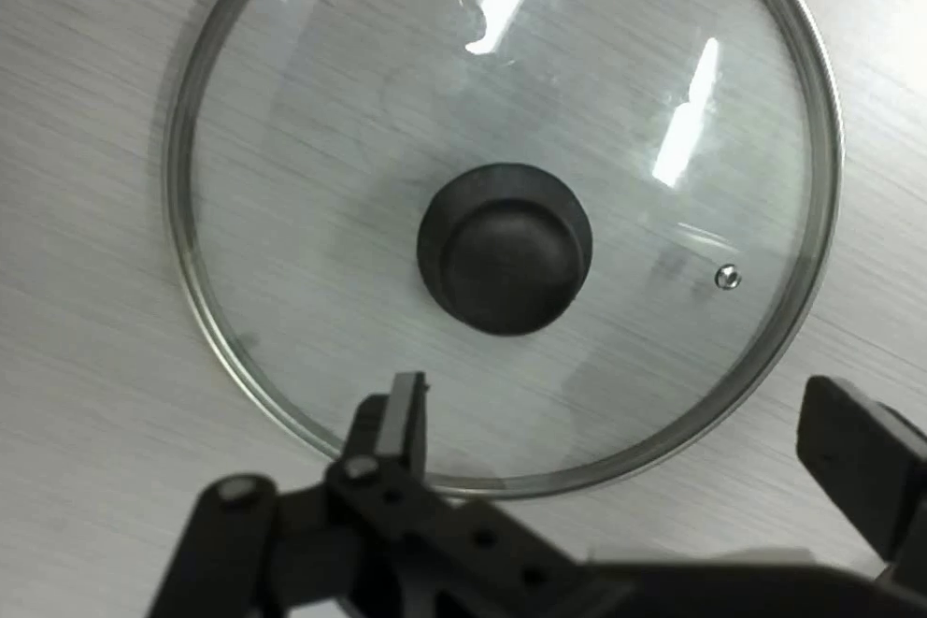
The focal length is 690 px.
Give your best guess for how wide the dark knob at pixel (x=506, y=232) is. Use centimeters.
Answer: 5.9 cm
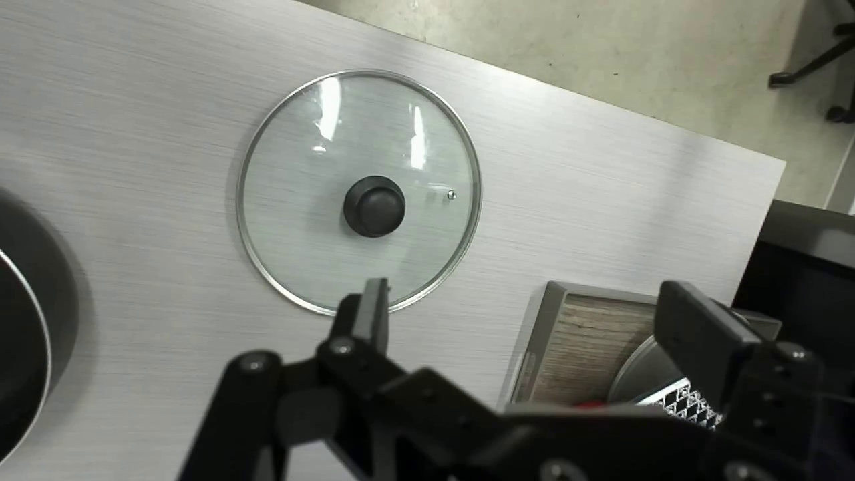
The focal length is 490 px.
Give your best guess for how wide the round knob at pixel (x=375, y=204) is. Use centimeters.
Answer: 5.8 cm
